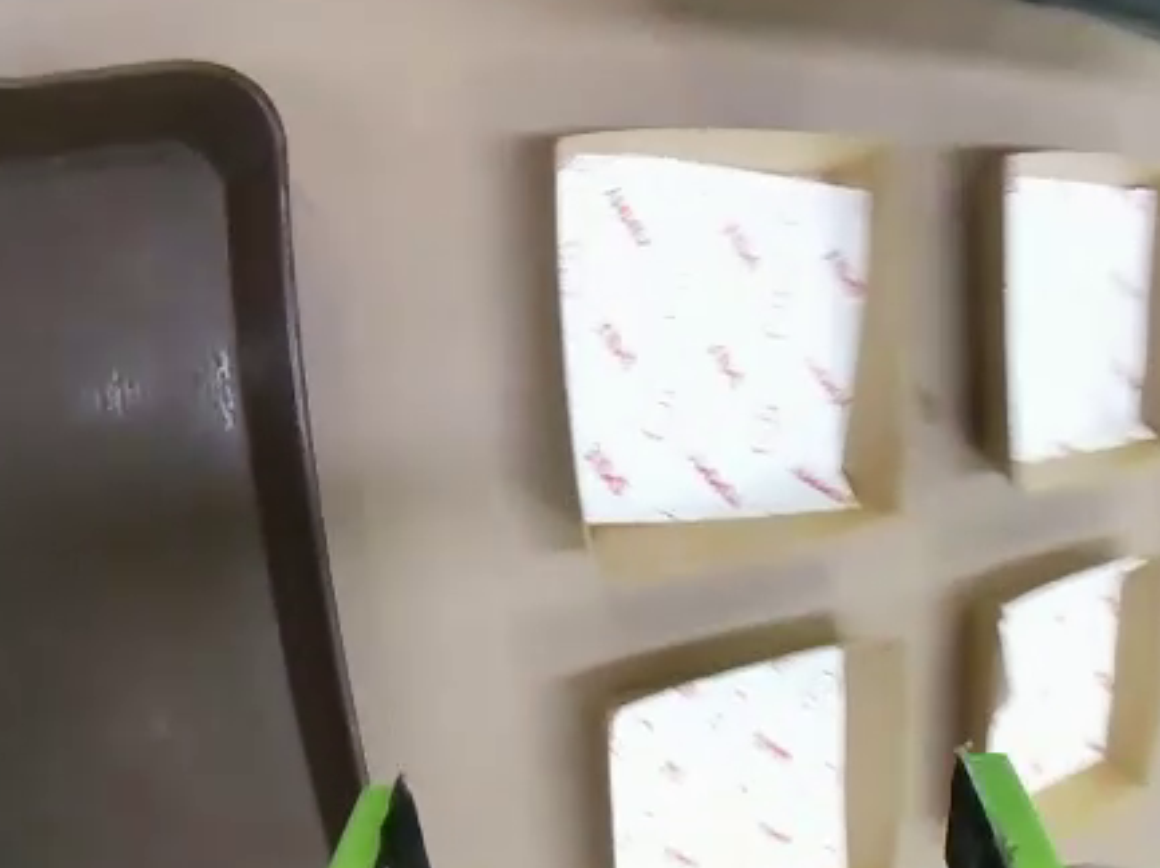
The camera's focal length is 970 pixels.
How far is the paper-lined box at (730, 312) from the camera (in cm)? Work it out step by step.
True size ~ 15.4 cm
Endpoints: (730, 132), (730, 558)
Apparent size = 558 - 132 = 426 px
Distance = focal length * true size / apparent size = 970 * 15.4 / 426 = 35.1 cm
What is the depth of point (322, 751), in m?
0.301
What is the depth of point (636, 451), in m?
0.345
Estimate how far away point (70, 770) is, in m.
0.263
